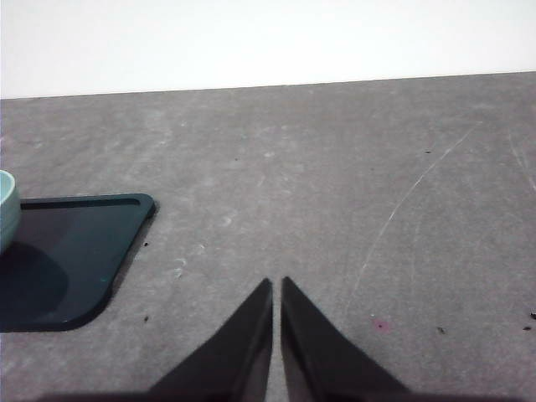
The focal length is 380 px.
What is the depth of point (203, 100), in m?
0.634
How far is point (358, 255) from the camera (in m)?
0.298
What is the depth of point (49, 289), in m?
0.289
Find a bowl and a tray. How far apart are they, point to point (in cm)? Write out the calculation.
Bowl: pixel (10, 203), depth ≈ 30.1 cm
Tray: pixel (60, 264), depth ≈ 31.3 cm
Gap across the image ≈ 6.1 cm
Depth gap = 31.3 - 30.1 = 1.2 cm
Straight-line distance = sqrt(gap across the image^2 + depth gap^2) = sqrt(6.1^2 + 1.2^2) = 6.2 cm
